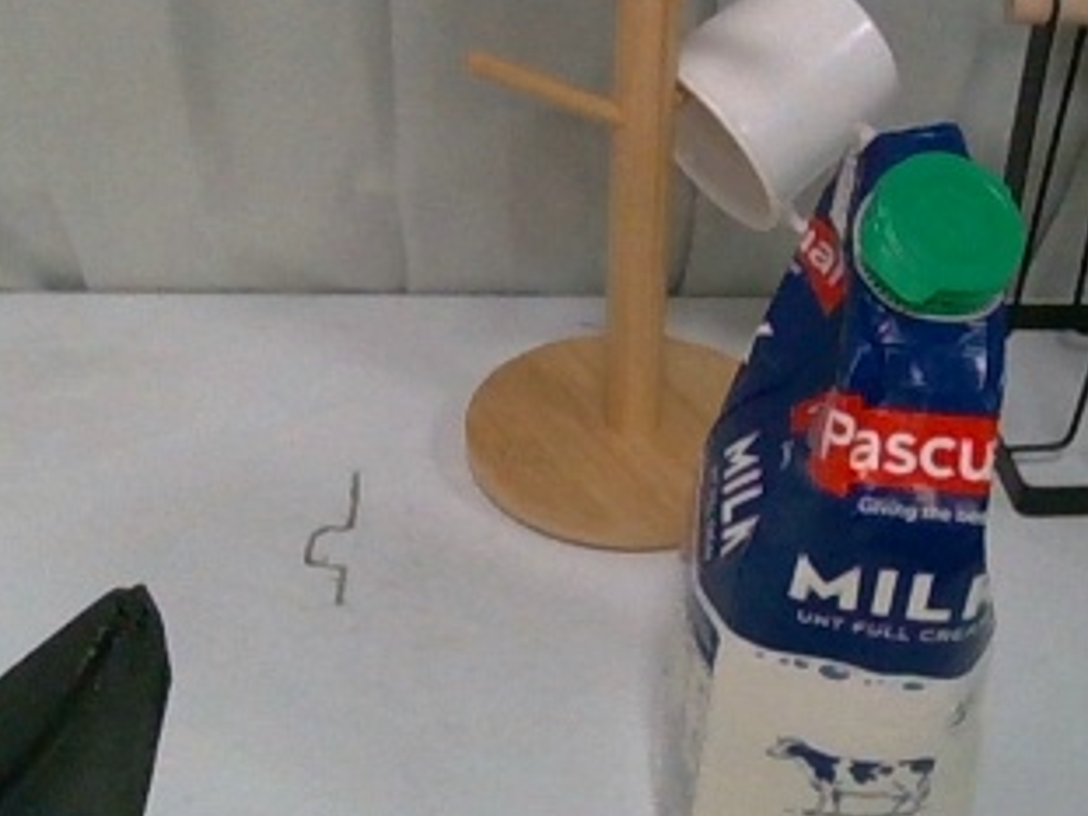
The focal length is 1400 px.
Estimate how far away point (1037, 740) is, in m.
0.415
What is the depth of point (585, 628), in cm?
45.5
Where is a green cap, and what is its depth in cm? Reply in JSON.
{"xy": [939, 225], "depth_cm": 26.5}
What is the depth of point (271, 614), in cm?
46.0
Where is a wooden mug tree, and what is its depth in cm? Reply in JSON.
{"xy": [589, 429], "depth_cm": 52.6}
